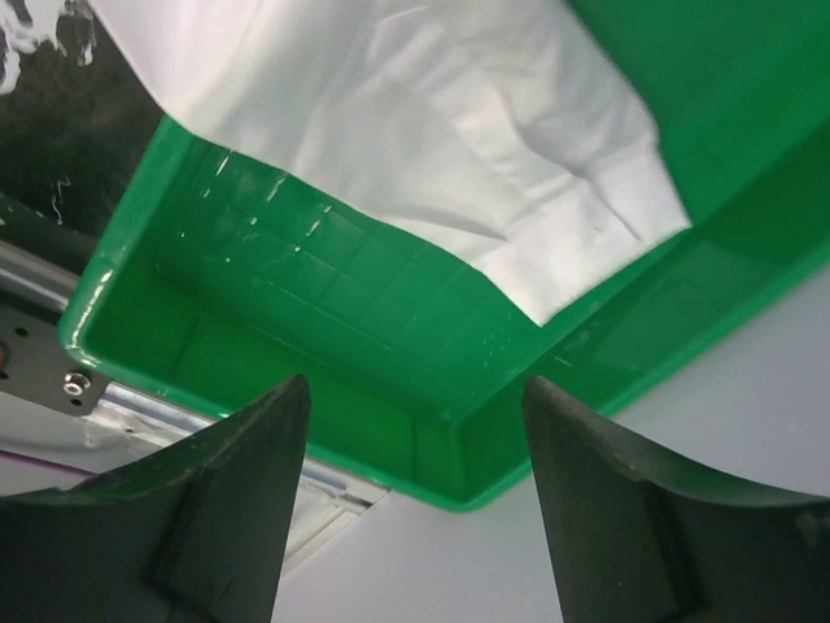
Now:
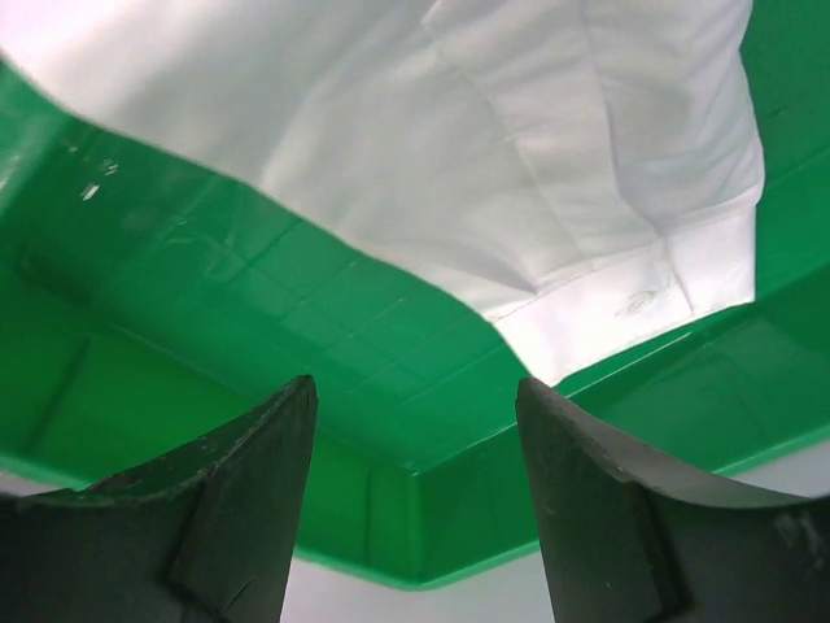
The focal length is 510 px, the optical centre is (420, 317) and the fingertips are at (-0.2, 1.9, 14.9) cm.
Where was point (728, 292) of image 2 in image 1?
[663, 221]
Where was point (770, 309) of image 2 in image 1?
[709, 233]
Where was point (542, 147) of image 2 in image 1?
[470, 125]
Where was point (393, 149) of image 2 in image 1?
[374, 141]
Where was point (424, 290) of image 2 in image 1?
[425, 249]
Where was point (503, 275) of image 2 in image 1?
[479, 228]
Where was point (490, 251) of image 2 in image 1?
[464, 210]
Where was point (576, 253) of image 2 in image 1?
[526, 203]
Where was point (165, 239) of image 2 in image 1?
[242, 236]
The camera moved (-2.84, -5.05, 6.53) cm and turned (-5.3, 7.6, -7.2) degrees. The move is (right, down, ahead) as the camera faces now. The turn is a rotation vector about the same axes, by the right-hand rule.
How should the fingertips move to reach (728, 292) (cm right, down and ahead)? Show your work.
In image 1: (663, 221)
Lens distortion: small
Without the rotation = (663, 221) rotated by (5.3, -7.6, 7.2) degrees = (601, 204)
Parallax in x = 601 - 728 = -127 px
Pixels from centre = 601 - 420 = 181 px
Depth = (focal length · move right - pixels from centre · move ahead) / parallax = (510 · (-2.84) - 181 · 6.53) / (-127) = (-1448.4 - 1181.93) / (-127) = -2630.33 / (-127) = 20.7 cm
Right of the camera ≈ 12.7 cm
Down from the camera ≈ -1.0 cm
Offset = (right, down, depth) - fingertips = (12.7, -1.0, 20.7) - (-0.2, 1.9, 14.9) = (12.9, -2.9, 5.8) cm
Between the fingers? no
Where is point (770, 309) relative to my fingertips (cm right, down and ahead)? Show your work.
In image 1: (709, 233)
Lens distortion: small
Without the rotation = (709, 233) rotated by (5.3, -7.6, 7.2) degrees = (640, 222)
Parallax in x = 640 - 770 = -130 px
Pixels from centre = 640 - 420 = 220 px
Depth = (focal length · move right - pixels from centre · move ahead) / parallax = (510 · (-2.84) - 220 · 6.53) / (-130) = (-1448.4 - 1436.6) / (-130) = -2885 / (-130) = 22.2 cm
Right of the camera ≈ 15.5 cm
Down from the camera ≈ -0.3 cm
Offset = (right, down, depth) - fingertips = (15.5, -0.3, 22.2) - (-0.2, 1.9, 14.9) = (15.7, -2.2, 7.3) cm
Between the fingers? no
